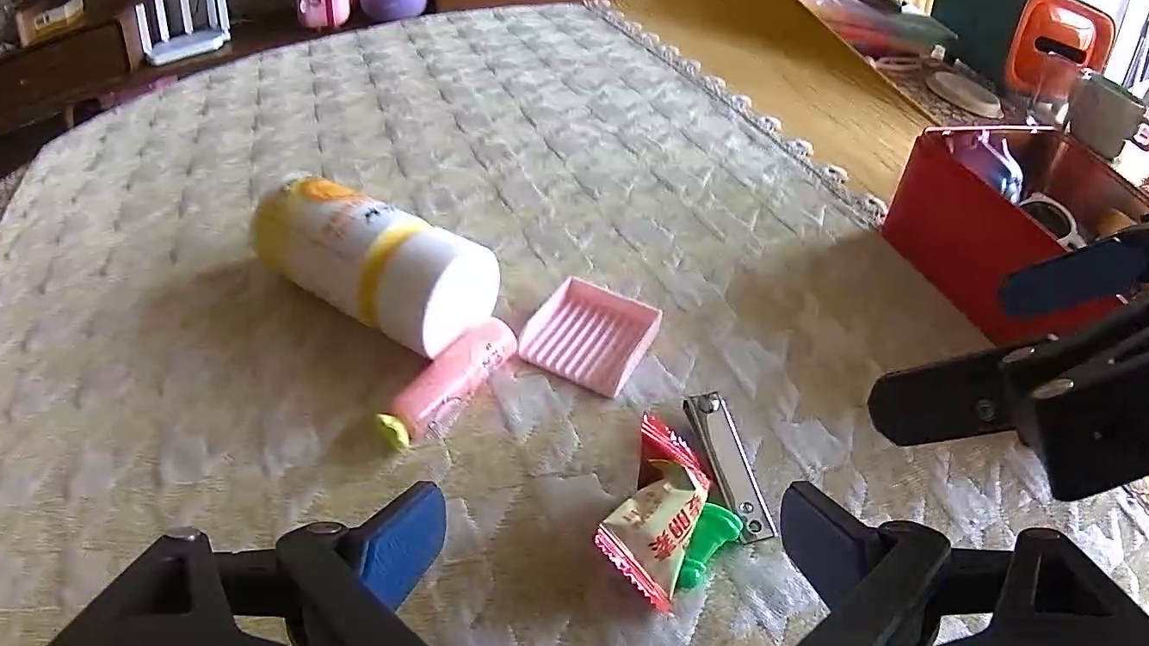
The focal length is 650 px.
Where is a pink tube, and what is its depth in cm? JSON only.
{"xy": [445, 393], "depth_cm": 21.0}
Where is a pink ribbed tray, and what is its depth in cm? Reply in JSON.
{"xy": [591, 333], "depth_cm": 24.8}
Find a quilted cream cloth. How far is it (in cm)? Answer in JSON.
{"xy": [535, 126], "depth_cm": 37.7}
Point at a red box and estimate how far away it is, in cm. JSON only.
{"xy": [957, 247], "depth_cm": 28.2}
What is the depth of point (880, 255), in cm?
31.5
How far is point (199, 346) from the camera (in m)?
0.228
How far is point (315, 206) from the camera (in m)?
0.227
